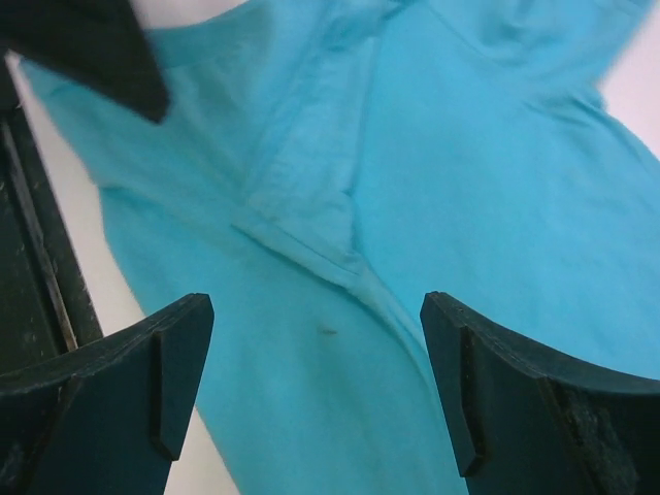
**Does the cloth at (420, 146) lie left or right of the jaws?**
Right

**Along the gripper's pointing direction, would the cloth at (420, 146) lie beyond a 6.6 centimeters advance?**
Yes

